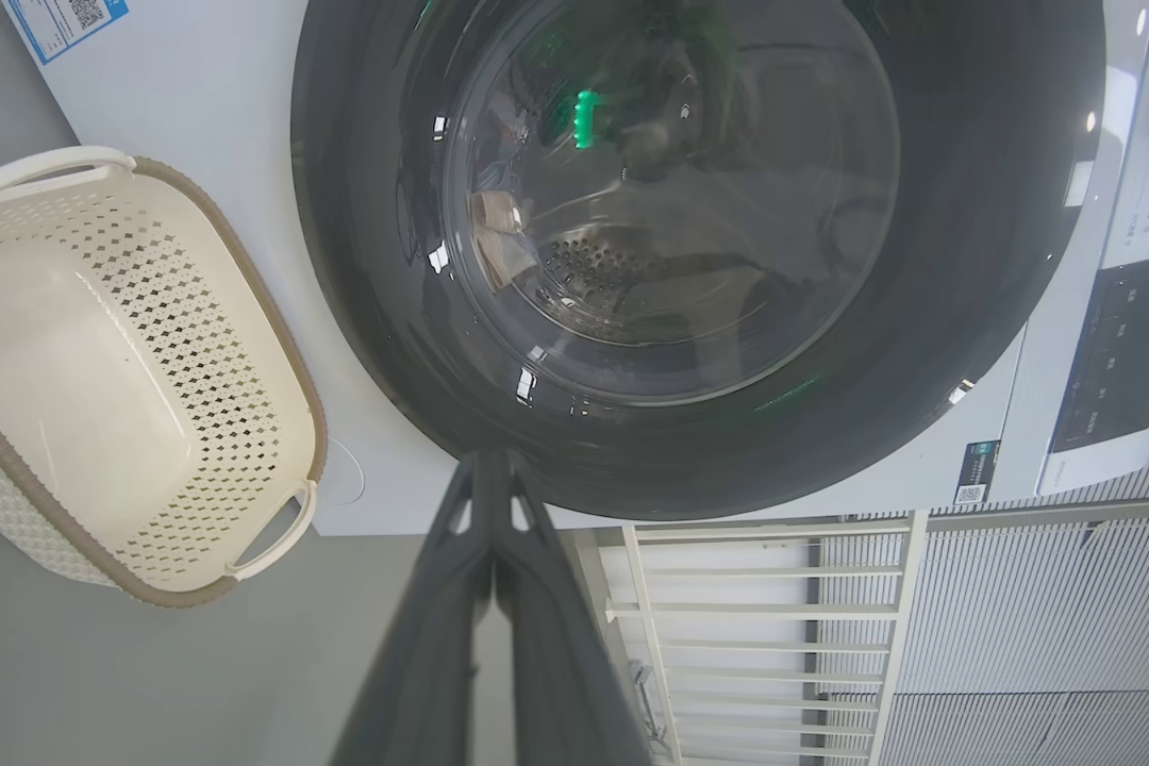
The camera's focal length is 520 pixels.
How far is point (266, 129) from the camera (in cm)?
37.8
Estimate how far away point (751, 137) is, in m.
0.334
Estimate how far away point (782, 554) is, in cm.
147.2
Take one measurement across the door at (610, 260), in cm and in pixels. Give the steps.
Physical size ≈ 46.3 cm
Edges: (312, 260), (1058, 260)
Apparent size = 1058 - 312 = 746 px
